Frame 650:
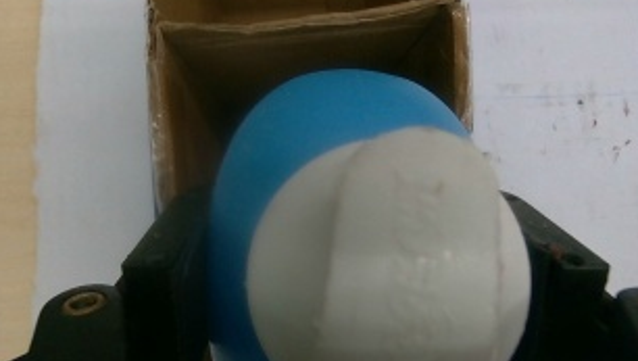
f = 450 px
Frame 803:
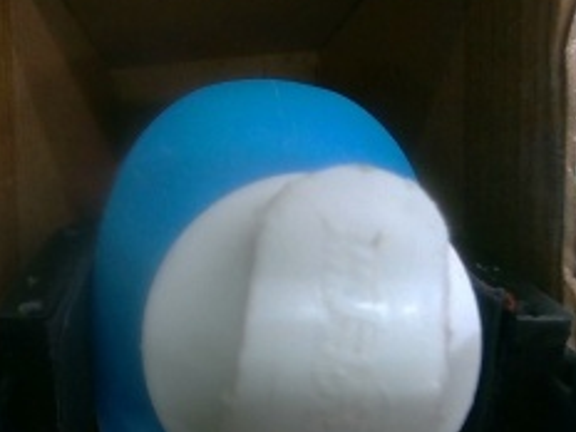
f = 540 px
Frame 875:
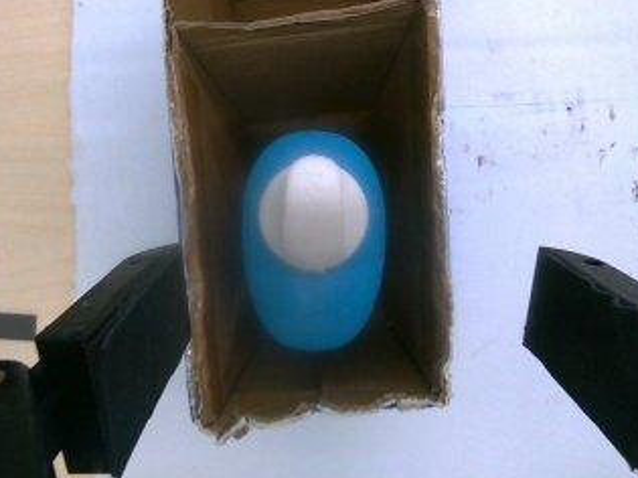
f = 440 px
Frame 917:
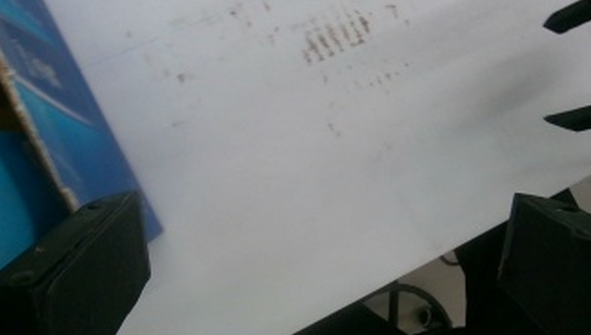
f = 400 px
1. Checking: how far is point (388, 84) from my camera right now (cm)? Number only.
38.9
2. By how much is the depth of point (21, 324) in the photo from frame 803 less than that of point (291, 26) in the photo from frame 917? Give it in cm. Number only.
31.1
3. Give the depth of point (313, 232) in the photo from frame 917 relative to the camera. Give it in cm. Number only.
37.4
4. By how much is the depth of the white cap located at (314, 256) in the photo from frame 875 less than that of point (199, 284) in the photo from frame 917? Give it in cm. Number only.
22.3
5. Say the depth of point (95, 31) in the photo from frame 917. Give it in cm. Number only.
34.1
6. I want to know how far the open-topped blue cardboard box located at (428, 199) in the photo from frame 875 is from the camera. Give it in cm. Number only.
17.0
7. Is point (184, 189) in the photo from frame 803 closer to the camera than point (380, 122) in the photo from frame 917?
yes
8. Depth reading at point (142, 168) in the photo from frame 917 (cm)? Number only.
34.7
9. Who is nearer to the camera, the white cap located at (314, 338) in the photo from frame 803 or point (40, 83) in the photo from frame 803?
white cap located at (314, 338) in the photo from frame 803
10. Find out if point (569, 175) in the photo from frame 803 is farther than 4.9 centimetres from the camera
yes
